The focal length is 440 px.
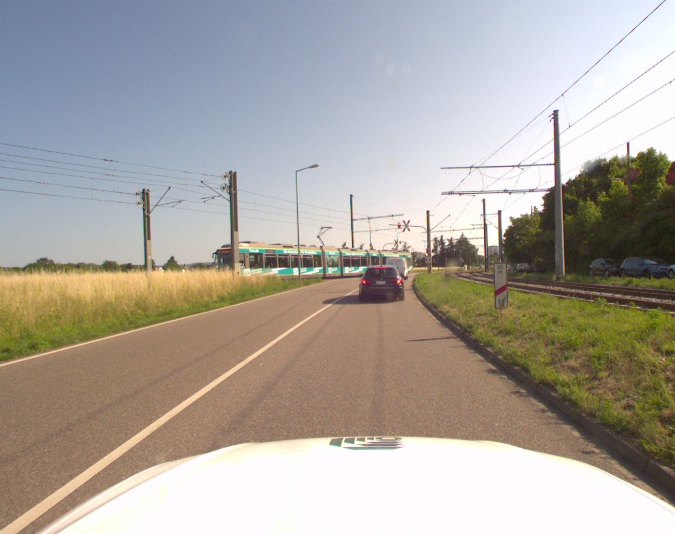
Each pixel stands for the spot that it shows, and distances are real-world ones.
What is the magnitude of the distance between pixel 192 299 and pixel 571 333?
1506 centimetres

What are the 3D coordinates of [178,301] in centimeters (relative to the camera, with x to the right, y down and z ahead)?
(-601, 129, 1710)

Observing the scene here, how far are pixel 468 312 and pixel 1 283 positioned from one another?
16.6m

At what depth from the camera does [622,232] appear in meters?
35.9

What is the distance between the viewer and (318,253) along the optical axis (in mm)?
44585

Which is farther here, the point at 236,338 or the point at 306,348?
the point at 236,338

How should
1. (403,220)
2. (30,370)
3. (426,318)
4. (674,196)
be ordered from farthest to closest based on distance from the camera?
(403,220) > (674,196) > (426,318) > (30,370)

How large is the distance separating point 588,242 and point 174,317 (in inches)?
1546

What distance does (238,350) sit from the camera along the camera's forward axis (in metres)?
8.13

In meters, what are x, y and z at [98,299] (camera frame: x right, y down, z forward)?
(-7.56, 1.02, 14.45)

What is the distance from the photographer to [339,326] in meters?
11.0

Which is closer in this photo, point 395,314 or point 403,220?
point 395,314

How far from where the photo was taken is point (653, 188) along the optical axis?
1281 inches

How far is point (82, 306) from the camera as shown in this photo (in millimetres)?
12788

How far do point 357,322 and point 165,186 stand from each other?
24.7m

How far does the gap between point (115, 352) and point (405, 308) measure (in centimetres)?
914

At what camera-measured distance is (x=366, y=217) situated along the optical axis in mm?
57383

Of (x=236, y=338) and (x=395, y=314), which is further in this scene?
(x=395, y=314)

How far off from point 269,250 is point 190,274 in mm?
15535

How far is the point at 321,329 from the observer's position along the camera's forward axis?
10369 millimetres

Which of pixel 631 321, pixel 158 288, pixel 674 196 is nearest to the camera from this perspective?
pixel 631 321

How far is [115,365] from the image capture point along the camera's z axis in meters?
7.19

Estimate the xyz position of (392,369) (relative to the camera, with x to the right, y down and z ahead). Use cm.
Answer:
(81, 147, 640)
